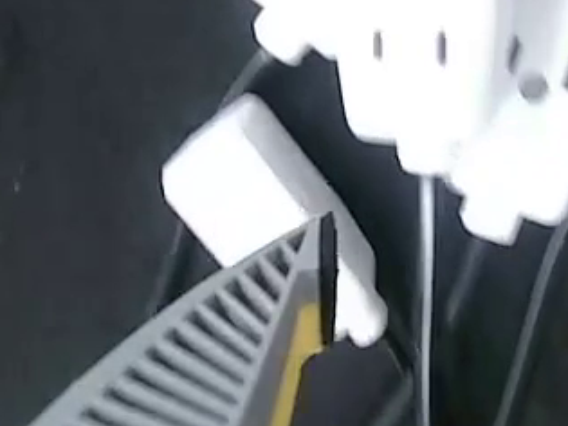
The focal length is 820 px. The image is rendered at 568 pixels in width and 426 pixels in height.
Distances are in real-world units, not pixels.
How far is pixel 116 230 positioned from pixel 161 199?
0.015 meters

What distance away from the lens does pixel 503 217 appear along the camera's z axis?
16.9 centimetres

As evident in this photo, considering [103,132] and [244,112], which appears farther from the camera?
[103,132]

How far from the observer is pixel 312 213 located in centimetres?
17.4

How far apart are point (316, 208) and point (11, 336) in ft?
0.323

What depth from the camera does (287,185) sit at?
0.171 metres

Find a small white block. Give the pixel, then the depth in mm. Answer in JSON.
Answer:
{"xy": [253, 199], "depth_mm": 170}

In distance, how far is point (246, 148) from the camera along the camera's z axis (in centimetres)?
16.7

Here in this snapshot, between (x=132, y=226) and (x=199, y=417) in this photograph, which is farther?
(x=132, y=226)

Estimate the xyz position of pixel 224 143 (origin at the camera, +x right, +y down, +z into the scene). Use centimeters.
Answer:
(-1.2, -1.4, 16.7)

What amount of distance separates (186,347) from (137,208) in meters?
0.110

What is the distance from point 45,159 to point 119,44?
3.6 cm

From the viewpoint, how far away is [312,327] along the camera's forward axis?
0.118 metres

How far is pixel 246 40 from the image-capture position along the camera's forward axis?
0.192m

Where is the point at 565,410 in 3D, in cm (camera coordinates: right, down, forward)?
(6.6, 4.7, 19.5)

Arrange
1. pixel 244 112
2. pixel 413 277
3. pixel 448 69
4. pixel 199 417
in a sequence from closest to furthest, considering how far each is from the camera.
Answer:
pixel 199 417
pixel 448 69
pixel 244 112
pixel 413 277

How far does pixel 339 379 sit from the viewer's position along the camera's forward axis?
8.19 inches

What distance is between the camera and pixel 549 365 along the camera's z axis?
193mm
